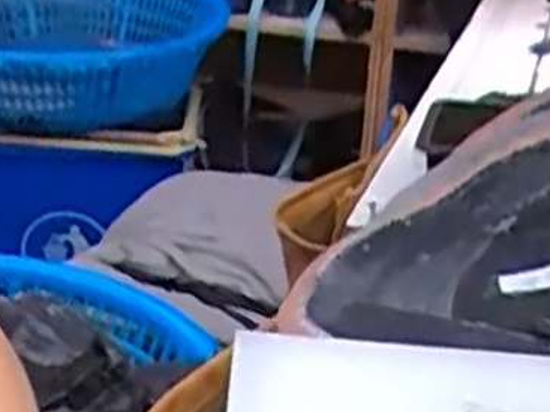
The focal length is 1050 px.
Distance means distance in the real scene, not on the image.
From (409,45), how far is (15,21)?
76.9 centimetres

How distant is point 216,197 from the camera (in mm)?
1307

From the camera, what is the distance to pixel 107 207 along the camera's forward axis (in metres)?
1.665

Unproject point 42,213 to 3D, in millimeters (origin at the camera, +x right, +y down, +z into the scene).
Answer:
(-376, 12, 1699)

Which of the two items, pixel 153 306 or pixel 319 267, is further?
pixel 153 306

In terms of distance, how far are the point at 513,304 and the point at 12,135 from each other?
117.7 centimetres

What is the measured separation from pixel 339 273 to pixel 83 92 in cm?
103.1

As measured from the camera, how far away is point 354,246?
0.630m

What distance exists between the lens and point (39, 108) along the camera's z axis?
158.8 centimetres

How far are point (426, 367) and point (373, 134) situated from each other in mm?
1836

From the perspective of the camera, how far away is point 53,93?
1.570 m

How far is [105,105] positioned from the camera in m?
1.561

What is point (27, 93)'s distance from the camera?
1.577 meters

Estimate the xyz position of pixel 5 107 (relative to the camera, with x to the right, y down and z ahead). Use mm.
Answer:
(-412, -151, 1598)

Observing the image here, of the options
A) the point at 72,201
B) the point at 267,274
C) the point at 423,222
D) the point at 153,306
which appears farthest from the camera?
the point at 72,201

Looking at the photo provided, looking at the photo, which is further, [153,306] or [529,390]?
[153,306]

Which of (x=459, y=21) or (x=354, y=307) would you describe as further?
(x=459, y=21)

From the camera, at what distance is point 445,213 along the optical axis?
2.119 feet

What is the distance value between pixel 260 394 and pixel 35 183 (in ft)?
4.272

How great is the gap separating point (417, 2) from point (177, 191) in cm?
96.9

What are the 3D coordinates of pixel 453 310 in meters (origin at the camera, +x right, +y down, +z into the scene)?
(0.094, 0.055, 0.553)

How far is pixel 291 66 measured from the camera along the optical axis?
2.197 m

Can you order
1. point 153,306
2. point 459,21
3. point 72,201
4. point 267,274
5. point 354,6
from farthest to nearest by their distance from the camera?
point 354,6 → point 459,21 → point 72,201 → point 267,274 → point 153,306
